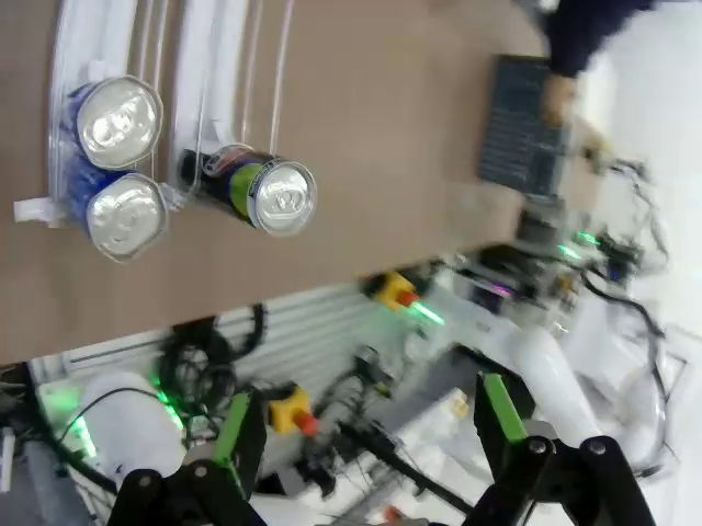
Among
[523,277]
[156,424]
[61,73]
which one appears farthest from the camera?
[523,277]

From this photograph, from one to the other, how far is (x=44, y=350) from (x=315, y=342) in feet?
1.887

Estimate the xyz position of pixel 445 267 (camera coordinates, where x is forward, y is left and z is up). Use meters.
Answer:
(1.111, -0.247, 0.042)

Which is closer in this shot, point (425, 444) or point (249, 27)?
point (249, 27)

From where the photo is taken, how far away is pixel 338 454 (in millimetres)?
942

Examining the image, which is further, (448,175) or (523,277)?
(523,277)

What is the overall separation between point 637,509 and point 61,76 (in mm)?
407

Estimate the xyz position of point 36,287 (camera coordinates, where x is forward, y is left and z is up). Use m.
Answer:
(0.275, 0.292, -0.005)

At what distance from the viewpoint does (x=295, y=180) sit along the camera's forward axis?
0.917ft

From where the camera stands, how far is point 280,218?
281 millimetres

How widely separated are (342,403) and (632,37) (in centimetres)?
502.5

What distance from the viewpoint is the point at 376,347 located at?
1.014m

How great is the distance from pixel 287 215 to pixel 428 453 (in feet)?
3.887

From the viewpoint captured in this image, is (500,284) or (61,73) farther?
(500,284)

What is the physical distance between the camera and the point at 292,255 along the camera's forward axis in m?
0.504

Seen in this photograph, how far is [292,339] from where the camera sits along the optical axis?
773 millimetres

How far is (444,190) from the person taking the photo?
72.9cm

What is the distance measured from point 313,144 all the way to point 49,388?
49.2 centimetres

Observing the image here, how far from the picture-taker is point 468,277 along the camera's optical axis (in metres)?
3.236

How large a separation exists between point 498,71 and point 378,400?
36.14 inches

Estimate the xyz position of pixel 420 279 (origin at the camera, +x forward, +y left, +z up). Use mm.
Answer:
(1027, -161, 7)

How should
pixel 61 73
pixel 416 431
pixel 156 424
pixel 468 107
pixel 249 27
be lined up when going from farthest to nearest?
pixel 416 431 → pixel 468 107 → pixel 156 424 → pixel 249 27 → pixel 61 73

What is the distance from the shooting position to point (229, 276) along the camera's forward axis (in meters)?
0.443
